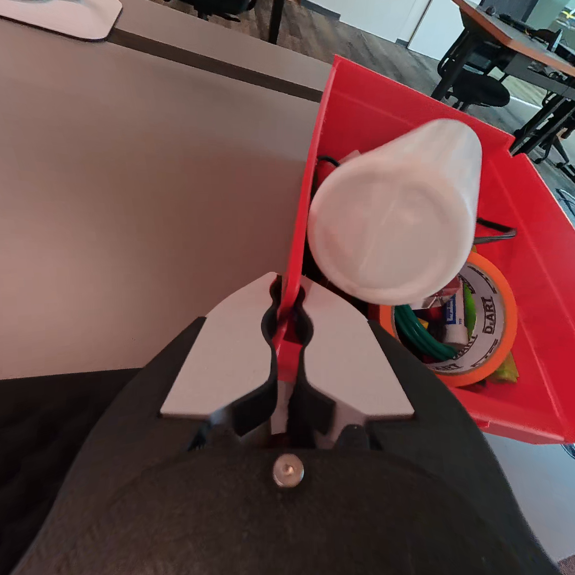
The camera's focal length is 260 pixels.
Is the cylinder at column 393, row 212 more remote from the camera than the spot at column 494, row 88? No
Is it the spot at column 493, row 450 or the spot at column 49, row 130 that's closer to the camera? spot at column 493, row 450
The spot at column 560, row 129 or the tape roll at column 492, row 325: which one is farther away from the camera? spot at column 560, row 129
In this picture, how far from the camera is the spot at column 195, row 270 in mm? 204
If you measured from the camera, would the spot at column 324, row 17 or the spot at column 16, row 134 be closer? spot at column 16, row 134
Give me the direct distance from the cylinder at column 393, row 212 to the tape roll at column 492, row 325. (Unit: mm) 131
